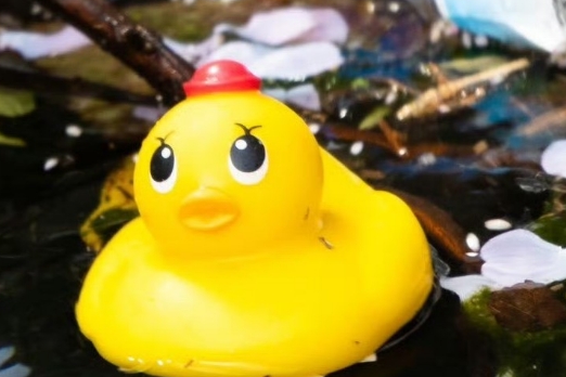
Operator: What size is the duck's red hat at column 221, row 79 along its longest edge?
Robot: Roughly 11 mm
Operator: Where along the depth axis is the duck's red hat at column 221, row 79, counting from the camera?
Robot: Roughly 283 mm
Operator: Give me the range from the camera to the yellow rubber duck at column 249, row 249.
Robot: Roughly 282 mm
